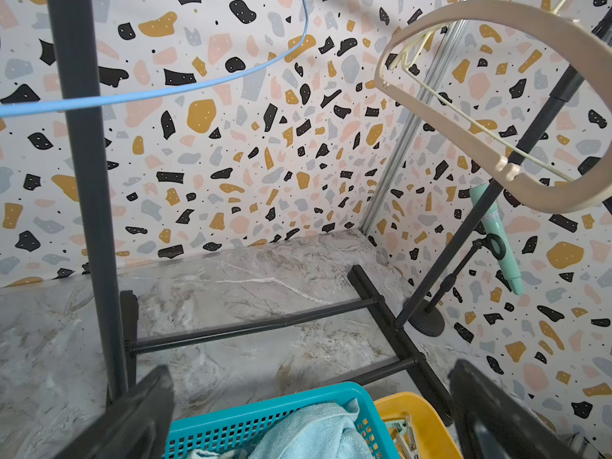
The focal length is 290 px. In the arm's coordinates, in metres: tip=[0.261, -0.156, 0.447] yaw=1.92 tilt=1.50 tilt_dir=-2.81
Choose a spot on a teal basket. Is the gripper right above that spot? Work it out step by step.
Teal basket: pixel (259, 413)
Spot straight below the gripper: below the image
Error right in the image: about 0.027 m
Error up in the image: about 0.149 m
Image right, in the arm's axes = (cos(yaw), sin(yaw)) = (cos(1.92), sin(1.92)) = (-0.342, 0.940)
Image up, in the arm's axes = (-sin(yaw), cos(yaw)) = (-0.940, -0.342)
Move = error right * image right + error up * image up = 0.027 * (-0.342, 0.940) + 0.149 * (-0.940, -0.342) = (-0.149, -0.026) m
New position = tip + move = (0.261, -0.156) + (-0.149, -0.026) = (0.112, -0.182) m
Distance to move = sqrt((-0.149)^2 + (-0.026)^2) = 0.151 m
Lined up (within 0.02 m)? 0.151 >= 0.02, so no
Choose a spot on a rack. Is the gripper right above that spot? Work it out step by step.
Rack: pixel (83, 171)
Spot straight below the gripper: below the image
Error right in the image: about -0.165 m
Error up in the image: about 0.144 m
Image right, in the arm's axes = (cos(yaw), sin(yaw)) = (cos(1.92), sin(1.92)) = (-0.342, 0.940)
Image up, in the arm's axes = (-sin(yaw), cos(yaw)) = (-0.940, -0.342)
Move = error right * image right + error up * image up = -0.165 * (-0.342, 0.940) + 0.144 * (-0.940, -0.342) = (-0.079, -0.204) m
New position = tip + move = (0.261, -0.156) + (-0.079, -0.204) = (0.182, -0.360) m
Distance to move = sqrt((-0.079)^2 + (-0.204)^2) = 0.219 m
Lined up (within 0.02 m)? 0.219 >= 0.02, so no
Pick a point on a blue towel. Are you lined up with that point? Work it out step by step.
Blue towel: pixel (317, 435)
Spot straight below the gripper: below the image
Error right in the image: about 0.107 m
Error up in the image: about 0.131 m
Image right, in the arm's axes = (cos(yaw), sin(yaw)) = (cos(1.92), sin(1.92)) = (-0.342, 0.940)
Image up, in the arm's axes = (-sin(yaw), cos(yaw)) = (-0.940, -0.342)
Move = error right * image right + error up * image up = 0.107 * (-0.342, 0.940) + 0.131 * (-0.940, -0.342) = (-0.160, 0.056) m
New position = tip + move = (0.261, -0.156) + (-0.160, 0.056) = (0.101, -0.100) m
Distance to move = sqrt((-0.160)^2 + 0.056^2) = 0.170 m
Lined up (within 0.02 m)? 0.170 >= 0.02, so no
